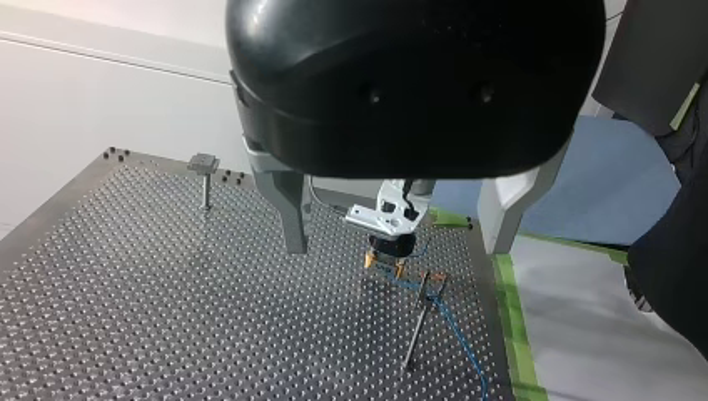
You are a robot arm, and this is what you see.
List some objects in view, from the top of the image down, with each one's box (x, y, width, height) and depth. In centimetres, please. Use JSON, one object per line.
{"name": "metal post", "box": [187, 154, 32, 57], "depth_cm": 85.7}
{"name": "metal post", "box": [402, 271, 30, 102], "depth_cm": 65.6}

